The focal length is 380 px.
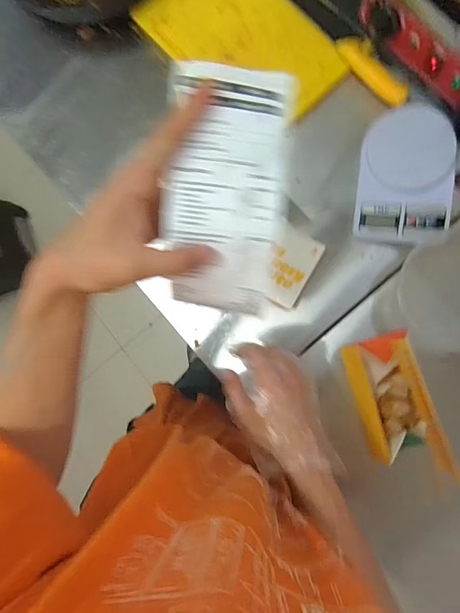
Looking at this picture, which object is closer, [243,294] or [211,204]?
[211,204]

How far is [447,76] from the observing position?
1.728 ft

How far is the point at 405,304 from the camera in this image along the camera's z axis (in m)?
0.581

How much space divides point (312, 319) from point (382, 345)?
219 mm

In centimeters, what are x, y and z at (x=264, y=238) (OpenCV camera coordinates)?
(2.5, -4.8, 27.2)

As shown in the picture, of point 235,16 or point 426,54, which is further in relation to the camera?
point 235,16

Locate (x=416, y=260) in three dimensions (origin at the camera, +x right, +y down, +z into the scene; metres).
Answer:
(0.277, -0.068, 0.554)

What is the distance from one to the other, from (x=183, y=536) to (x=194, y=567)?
3.0 cm

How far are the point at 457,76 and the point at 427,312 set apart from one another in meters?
0.321

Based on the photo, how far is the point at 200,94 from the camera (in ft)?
0.853

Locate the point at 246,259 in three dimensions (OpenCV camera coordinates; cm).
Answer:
(1.2, -3.4, 27.8)

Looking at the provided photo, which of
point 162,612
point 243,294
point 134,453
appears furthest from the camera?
point 134,453

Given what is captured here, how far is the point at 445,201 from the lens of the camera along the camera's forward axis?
558mm

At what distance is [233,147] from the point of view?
26.3cm

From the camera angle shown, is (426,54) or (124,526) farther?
(426,54)

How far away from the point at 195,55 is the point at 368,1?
10.92 inches

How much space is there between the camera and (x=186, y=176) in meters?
0.264

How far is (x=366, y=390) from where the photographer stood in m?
0.535

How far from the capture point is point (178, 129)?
260mm

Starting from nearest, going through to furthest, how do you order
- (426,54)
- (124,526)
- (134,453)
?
1. (124,526)
2. (134,453)
3. (426,54)

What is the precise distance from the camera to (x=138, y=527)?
23.8 centimetres

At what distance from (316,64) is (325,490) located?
0.616m

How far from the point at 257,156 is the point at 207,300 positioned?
0.366 ft
